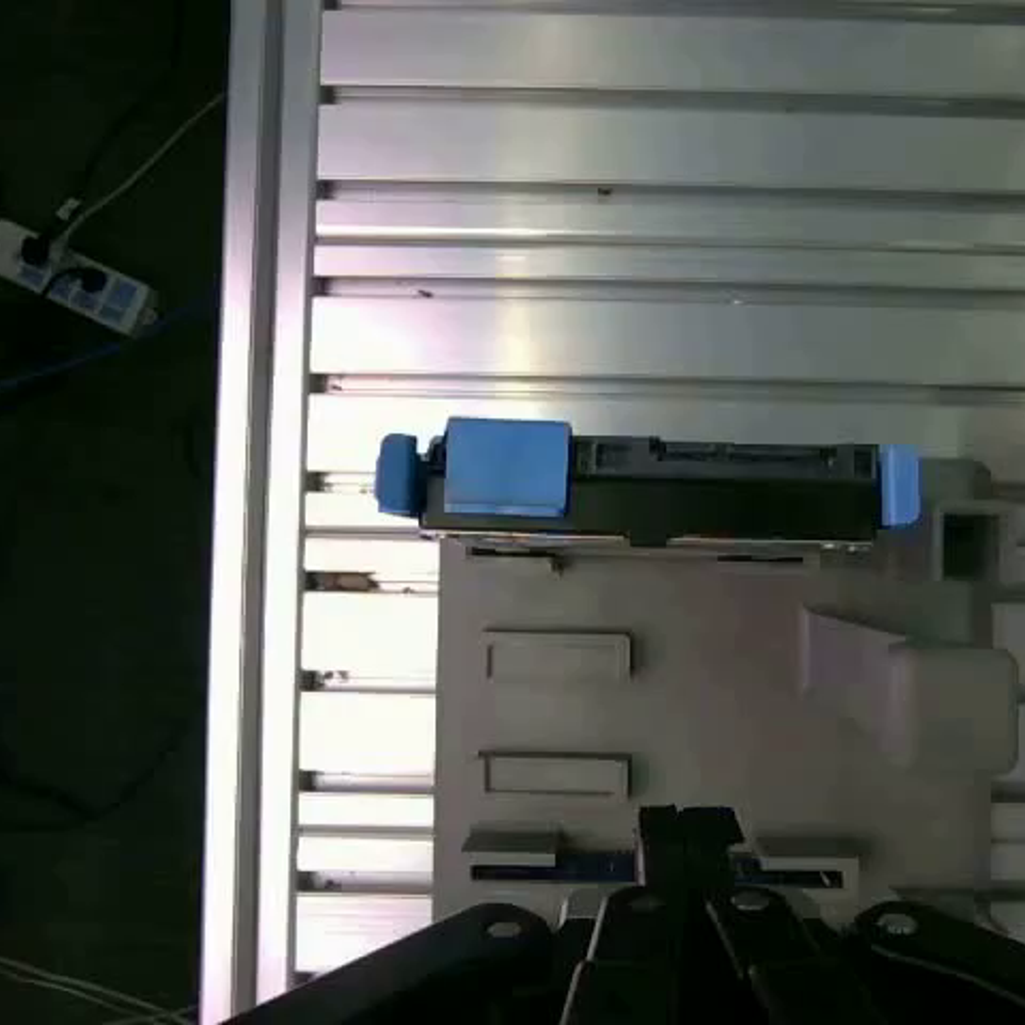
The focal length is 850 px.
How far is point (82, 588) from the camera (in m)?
1.150
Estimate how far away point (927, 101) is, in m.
0.349
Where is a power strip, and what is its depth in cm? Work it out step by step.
Pixel: (127, 304)
Edges: (59, 305), (81, 256)
Size in pixels = sqrt((81 - 59)**2 + (305 - 256)**2) = 54 px
Physical size ~ 7.2 cm
Depth = focal length * physical size / size in pixels = 850 * 7.2 / 54 = 113.3 cm
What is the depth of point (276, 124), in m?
0.346
